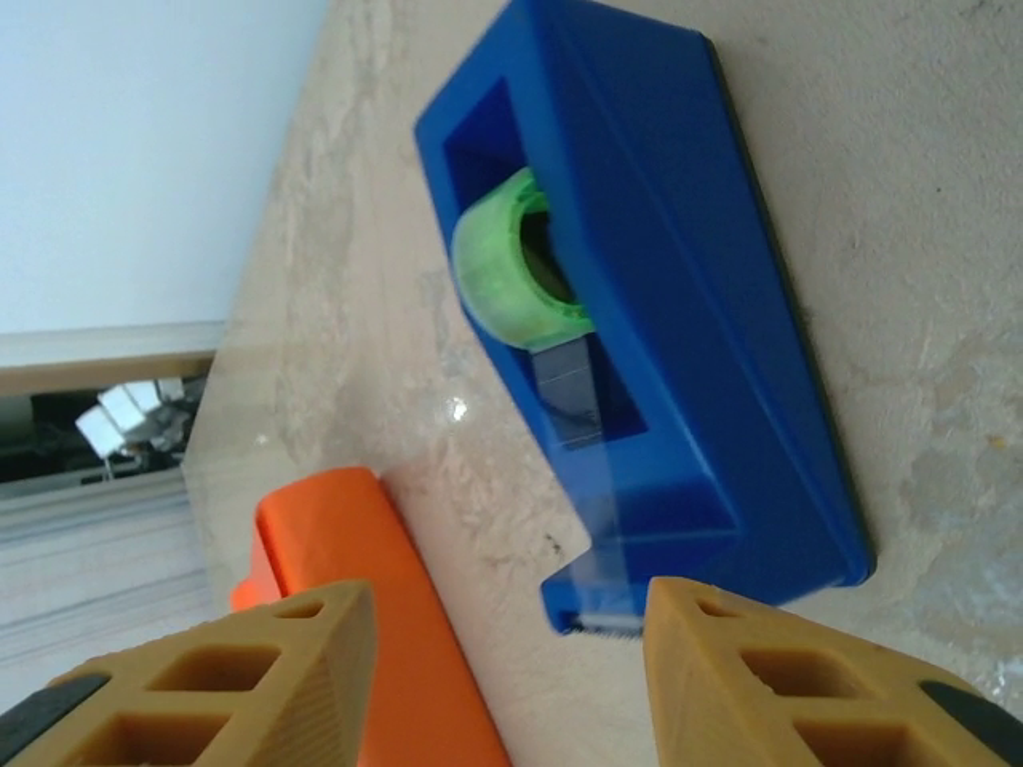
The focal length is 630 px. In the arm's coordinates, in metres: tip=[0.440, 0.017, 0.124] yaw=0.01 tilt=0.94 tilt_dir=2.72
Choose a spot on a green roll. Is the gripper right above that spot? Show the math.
Green roll: pixel (513, 286)
Going straight down, the gripper lands at: (772, 507)
Offset right in the picture ≈ -0.039 m
Offset up in the picture ≈ 0.048 m
Picture right, in the arm's axes = (cos(yaw), sin(yaw)) = (cos(0.01), sin(0.01)) = (1.000, 0.010)
Picture up, in the arm's axes = (-sin(yaw), cos(yaw)) = (-0.010, 1.000)
Move = offset right × picture right + offset up × picture up = -0.039 × (1.000, 0.010) + 0.048 × (-0.010, 1.000) = (-0.039, 0.048) m
Goal = tip + move = (0.440, 0.017) + (-0.039, 0.048) = (0.401, 0.065) m
Distance to move = √((-0.039)² + 0.048²) = 0.062 m
Lined up (within 0.02 m)? 0.062 ≥ 0.02, so no
